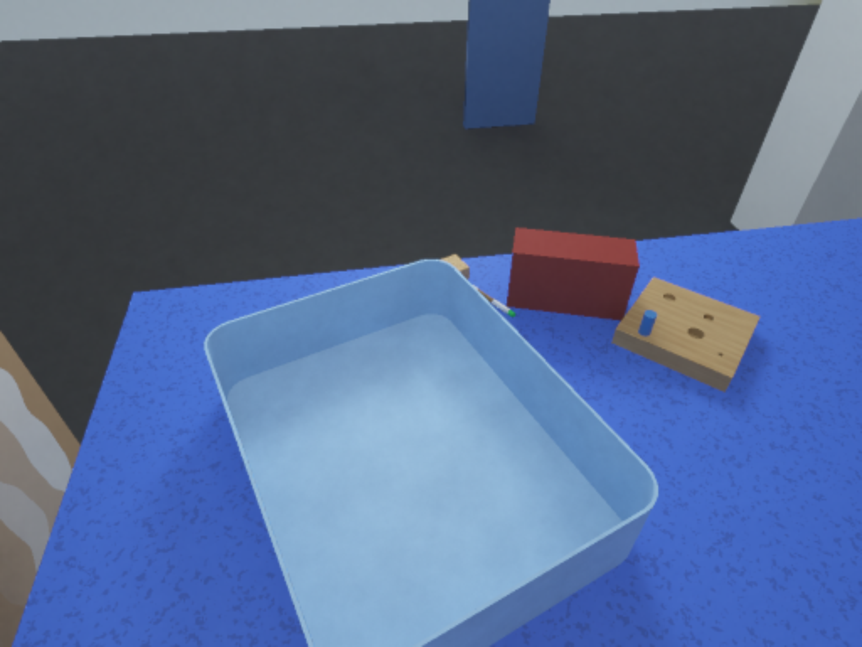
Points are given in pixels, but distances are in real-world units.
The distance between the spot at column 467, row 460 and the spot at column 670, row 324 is 305 mm.
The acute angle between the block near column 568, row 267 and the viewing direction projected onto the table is 80 deg.
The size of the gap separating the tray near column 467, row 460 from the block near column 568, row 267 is 75 mm.
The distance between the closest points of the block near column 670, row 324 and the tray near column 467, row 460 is 149 mm.
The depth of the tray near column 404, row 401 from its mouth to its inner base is 82 mm.
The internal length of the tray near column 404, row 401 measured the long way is 357 mm.
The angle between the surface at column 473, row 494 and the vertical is 90 deg.
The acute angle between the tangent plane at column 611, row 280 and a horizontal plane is 90 deg.
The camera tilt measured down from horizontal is 42 deg.
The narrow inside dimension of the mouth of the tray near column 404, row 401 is 276 mm.
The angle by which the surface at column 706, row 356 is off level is 1 deg.
